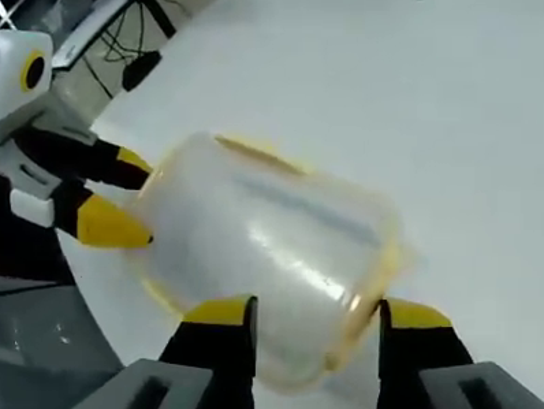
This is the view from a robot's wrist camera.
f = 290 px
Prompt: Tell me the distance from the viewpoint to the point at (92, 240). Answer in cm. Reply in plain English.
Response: Seen from the camera, the point at (92, 240) lies at a depth of 15 centimeters.

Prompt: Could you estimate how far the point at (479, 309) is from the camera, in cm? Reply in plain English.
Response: The range from the camera to the point at (479, 309) is 14 centimeters.

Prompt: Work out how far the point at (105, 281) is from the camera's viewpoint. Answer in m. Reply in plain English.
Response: The range from the camera to the point at (105, 281) is 0.29 meters.

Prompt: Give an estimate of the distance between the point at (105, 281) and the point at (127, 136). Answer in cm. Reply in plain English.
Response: distance from the point at (105, 281) to the point at (127, 136) is roughly 22 centimeters

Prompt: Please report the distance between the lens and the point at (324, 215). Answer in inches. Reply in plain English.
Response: The distance from the camera to the point at (324, 215) is 8 inches.

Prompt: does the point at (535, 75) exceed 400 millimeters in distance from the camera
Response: no

